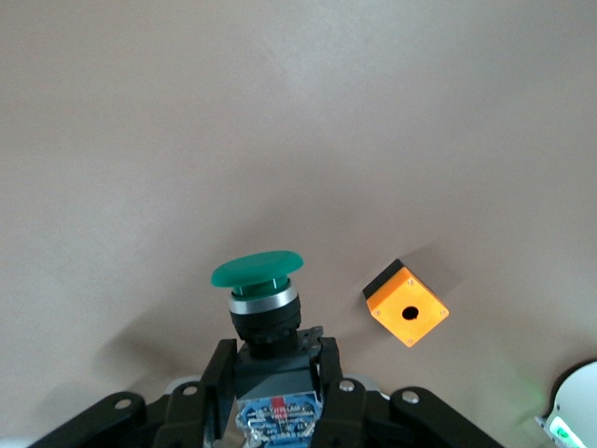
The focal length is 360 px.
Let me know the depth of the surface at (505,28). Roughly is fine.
It's 42 cm away.
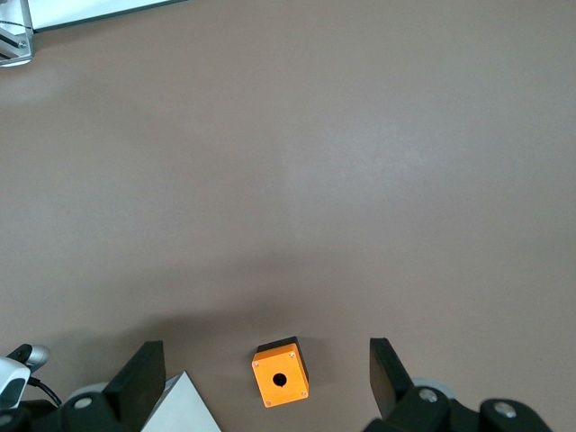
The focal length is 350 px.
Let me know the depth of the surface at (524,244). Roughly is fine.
It's 56 cm away.
